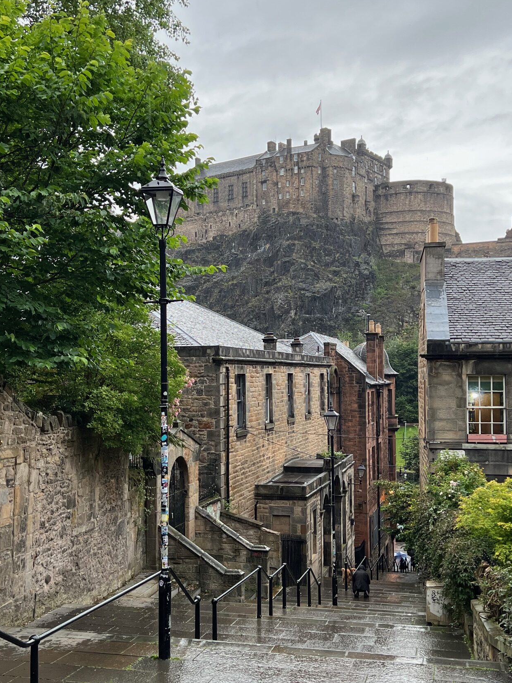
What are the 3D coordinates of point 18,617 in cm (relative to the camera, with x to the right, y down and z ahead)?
(-339, 394, 981)

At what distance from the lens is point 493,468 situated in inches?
736

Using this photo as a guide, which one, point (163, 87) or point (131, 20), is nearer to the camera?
point (163, 87)

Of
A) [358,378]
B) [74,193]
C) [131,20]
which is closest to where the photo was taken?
[74,193]

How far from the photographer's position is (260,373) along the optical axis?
895 inches

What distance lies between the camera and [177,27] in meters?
17.2

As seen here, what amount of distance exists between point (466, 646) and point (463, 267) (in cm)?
1406

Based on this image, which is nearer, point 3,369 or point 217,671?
point 217,671

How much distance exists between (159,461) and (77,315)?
573 cm

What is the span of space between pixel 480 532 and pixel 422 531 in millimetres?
4669

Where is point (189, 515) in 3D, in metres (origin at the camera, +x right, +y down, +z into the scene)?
(-1.63, 4.29, 17.06)

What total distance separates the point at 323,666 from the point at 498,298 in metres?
15.3

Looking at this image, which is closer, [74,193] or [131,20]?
[74,193]

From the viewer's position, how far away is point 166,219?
794cm

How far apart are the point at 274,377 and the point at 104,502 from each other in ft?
40.0

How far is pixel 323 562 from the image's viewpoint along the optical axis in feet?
82.4

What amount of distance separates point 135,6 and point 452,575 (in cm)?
1383

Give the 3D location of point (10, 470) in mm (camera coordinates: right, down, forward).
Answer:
(-3463, 1821, 9704)

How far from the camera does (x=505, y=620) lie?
7.60 meters

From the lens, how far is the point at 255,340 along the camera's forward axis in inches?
1059

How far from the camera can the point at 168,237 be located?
10.7 metres

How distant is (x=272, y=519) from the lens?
22250mm

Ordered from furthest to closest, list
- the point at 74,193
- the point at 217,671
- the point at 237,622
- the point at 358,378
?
the point at 358,378
the point at 237,622
the point at 74,193
the point at 217,671
